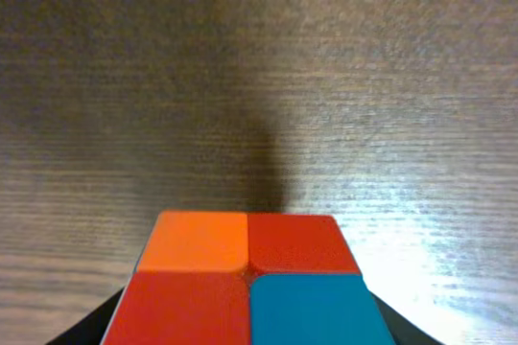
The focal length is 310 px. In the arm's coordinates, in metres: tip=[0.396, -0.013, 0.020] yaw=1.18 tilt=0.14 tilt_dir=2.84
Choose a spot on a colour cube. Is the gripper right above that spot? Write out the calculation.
Colour cube: at (247, 279)
Where the gripper would land: (248, 235)
Gap right in the picture ≈ 0.000 m
Gap up in the picture ≈ 0.017 m (measured in the arm's xy plane; from this camera angle, the point appears below the landing spot)
Picture right, in the arm's axes = (cos(yaw), sin(yaw)) = (cos(1.18), sin(1.18)) = (0.381, 0.925)
Picture up, in the arm's axes = (-sin(yaw), cos(yaw)) = (-0.925, 0.381)
Move = gap right × picture right + gap up × picture up = 0.000 × (0.381, 0.925) + 0.017 × (-0.925, 0.381) = (-0.016, 0.006) m
Target = tip + move = (0.396, -0.013) + (-0.016, 0.006) = (0.380, -0.007) m
Length of the move = √((-0.016)² + 0.006²) = 0.017 m
Lined up (within 0.02 m)? 0.017 < 0.02, so yes
